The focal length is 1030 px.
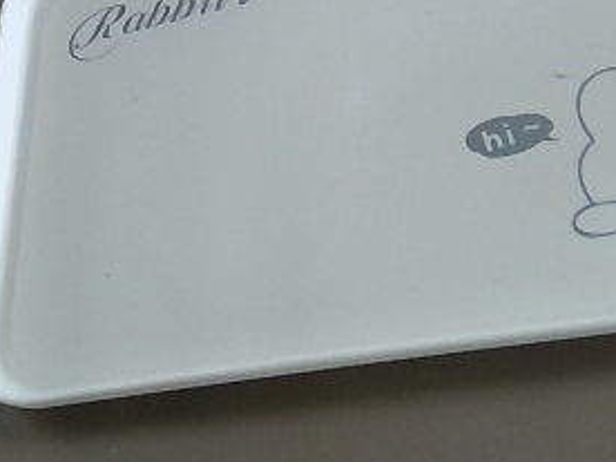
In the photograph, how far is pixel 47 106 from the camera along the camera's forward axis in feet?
1.409

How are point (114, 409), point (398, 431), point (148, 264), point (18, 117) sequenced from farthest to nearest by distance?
point (18, 117)
point (148, 264)
point (114, 409)
point (398, 431)

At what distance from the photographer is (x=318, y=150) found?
38.0cm

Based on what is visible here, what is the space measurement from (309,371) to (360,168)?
77 mm

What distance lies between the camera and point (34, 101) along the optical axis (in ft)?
1.418

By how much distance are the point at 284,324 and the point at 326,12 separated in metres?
0.133

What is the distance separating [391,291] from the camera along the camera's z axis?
346 millimetres

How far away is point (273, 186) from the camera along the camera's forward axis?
37.8 cm

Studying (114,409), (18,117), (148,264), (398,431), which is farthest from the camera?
(18,117)

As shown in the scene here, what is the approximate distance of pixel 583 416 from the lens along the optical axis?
0.312 metres

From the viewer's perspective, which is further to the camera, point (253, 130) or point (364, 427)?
point (253, 130)

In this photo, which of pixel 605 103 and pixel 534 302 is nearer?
pixel 534 302

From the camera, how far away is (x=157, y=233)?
1.256 ft

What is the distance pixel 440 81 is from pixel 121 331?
0.146 metres

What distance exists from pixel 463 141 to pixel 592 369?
0.092 m

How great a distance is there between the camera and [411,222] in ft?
1.169

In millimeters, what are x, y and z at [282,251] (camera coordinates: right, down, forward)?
(-9, 7, 364)

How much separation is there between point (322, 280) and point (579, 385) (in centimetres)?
8.9

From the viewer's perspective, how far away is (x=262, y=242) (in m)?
0.369

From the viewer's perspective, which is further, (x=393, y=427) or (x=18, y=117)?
(x=18, y=117)

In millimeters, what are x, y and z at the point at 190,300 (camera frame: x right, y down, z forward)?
(-42, 25, 365)

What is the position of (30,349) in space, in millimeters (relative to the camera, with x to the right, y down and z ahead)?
(-103, 44, 374)

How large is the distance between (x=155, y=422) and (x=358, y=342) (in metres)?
0.074
